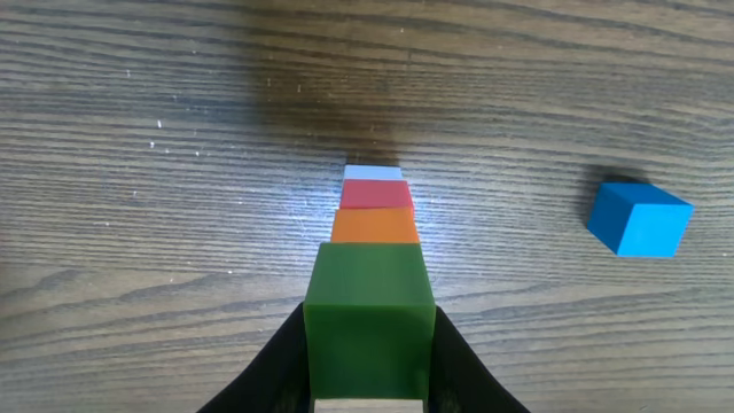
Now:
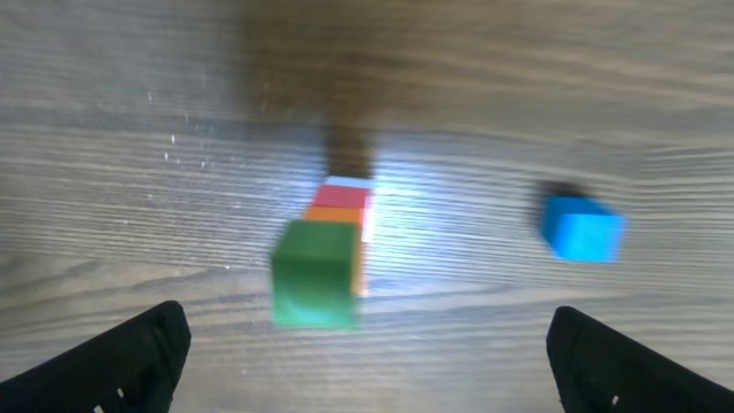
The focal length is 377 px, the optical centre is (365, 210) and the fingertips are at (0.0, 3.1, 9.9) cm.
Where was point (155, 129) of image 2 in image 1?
[137, 112]
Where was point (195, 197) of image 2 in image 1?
[189, 193]
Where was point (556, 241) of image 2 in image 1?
[607, 234]
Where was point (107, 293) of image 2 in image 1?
[89, 305]
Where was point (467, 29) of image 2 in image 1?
out of view
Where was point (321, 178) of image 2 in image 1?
[338, 167]
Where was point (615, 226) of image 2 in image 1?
[682, 216]
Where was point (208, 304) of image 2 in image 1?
[209, 314]
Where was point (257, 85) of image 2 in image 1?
[260, 57]
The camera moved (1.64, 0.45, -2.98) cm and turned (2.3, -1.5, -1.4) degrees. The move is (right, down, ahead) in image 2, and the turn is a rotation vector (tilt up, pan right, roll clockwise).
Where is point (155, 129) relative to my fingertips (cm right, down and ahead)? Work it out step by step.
Match in image 1: (137, 112)
Lens distortion: small
Corrected for the turn = (137, 112) rotated by (-2.3, 1.5, 1.4) degrees = (155, 124)
Disparity in y = 124 - 129 = -5 px, too small to triangulate
Depth ~ 20.2 cm
Right of the camera = (x - centre x) * depth / focal length = (155 - 365) * 20.2 / 377 = -11.3 cm
Down from the camera = (y - centre y) * depth / focal length = (129 - 210) * 20.2 / 377 = -4.3 cm
From the fingertips = (right, down, depth) - fingertips = (-11.3, -4.3, 20.2) - (0.0, 3.1, 9.9) = (-11.3, -7.4, 10.3) cm
Would closing now pinch that exact spot? no
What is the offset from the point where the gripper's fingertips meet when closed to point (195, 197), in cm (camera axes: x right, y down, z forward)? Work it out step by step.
Match in image 1: (189, 193)
Lens distortion: small
Corrected for the turn = (189, 193) rotated by (-2.3, 1.5, 1.4) degrees = (201, 204)
Disparity in y = 204 - 197 = 7 px, too small to triangulate
Depth ~ 21.5 cm
Right of the camera = (x - centre x) * depth / focal length = (195 - 365) * 21.5 / 377 = -9.7 cm
Down from the camera = (y - centre y) * depth / focal length = (197 - 210) * 21.5 / 377 = -0.7 cm
From the fingertips = (right, down, depth) - fingertips = (-9.7, -0.7, 21.5) - (0.0, 3.1, 9.9) = (-9.7, -3.8, 11.6) cm
Would closing now pinch that exact spot? no
